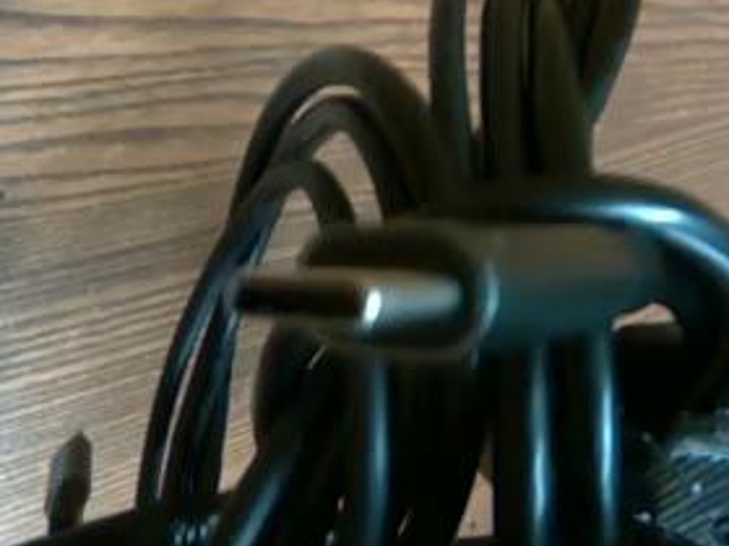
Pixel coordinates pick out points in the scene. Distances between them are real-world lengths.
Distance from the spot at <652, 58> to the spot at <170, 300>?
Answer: About 0.285 m apart.
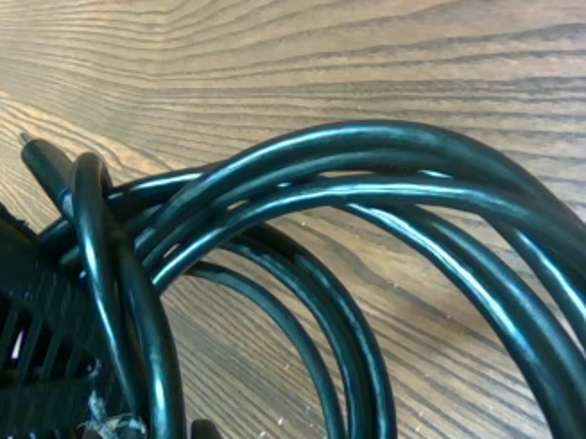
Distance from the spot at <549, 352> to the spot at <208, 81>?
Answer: About 0.289 m apart.
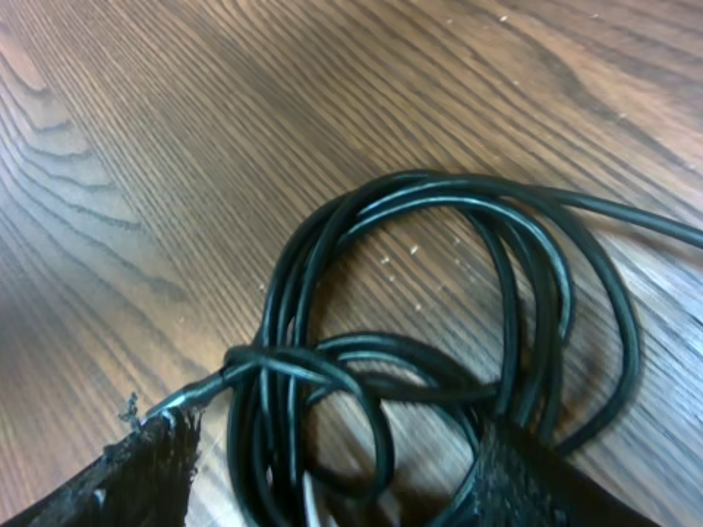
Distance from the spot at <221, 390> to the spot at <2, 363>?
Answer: About 0.149 m apart.
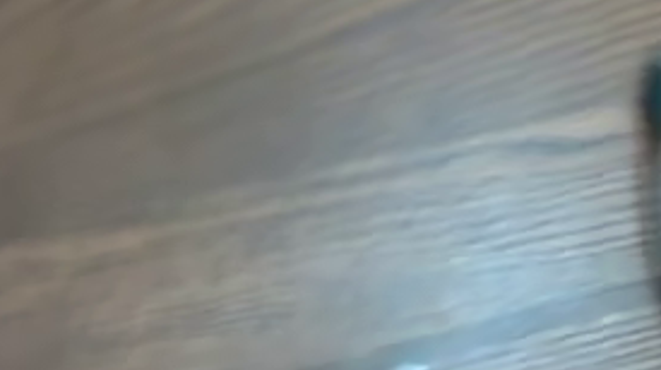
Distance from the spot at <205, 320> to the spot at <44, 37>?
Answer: About 0.137 m apart.
